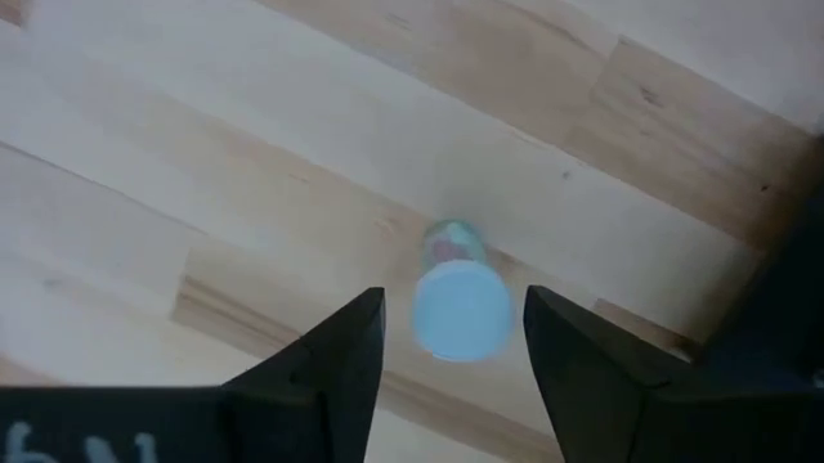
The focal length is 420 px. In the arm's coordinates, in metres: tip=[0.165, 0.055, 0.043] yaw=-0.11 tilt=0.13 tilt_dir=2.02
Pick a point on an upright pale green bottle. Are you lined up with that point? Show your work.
Upright pale green bottle: pixel (460, 306)
Going straight down, the gripper lands at: (456, 304)
Error right in the image ~ 0.001 m
Error up in the image ~ 0.002 m
Image right, in the arm's axes = (cos(yaw), sin(yaw)) = (cos(-0.11), sin(-0.11)) = (0.994, -0.110)
Image up, in the arm's axes = (-sin(yaw), cos(yaw)) = (0.110, 0.994)
Move = error right * image right + error up * image up = 0.001 * (0.994, -0.110) + 0.002 * (0.110, 0.994) = (0.001, 0.002) m
Goal = tip + move = (0.165, 0.055) + (0.001, 0.002) = (0.166, 0.057) m
Distance to move = sqrt(0.001**2 + 0.002**2) = 0.002 m
Lined up (within 0.02 m)? 0.002 < 0.02, so yes
